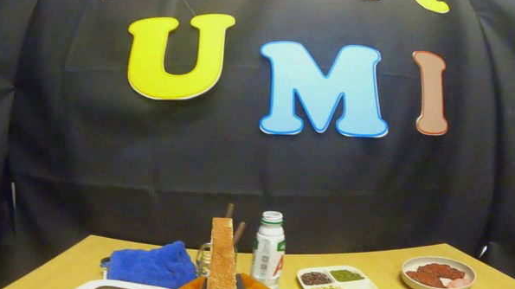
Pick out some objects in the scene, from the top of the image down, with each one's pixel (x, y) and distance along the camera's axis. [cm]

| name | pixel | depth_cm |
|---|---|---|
| yellow letter U | [147, 73] | 74.3 |
| blue letter M | [351, 77] | 70.7 |
| brown letter I | [432, 121] | 71.0 |
| blue cloth | [170, 266] | 49.8 |

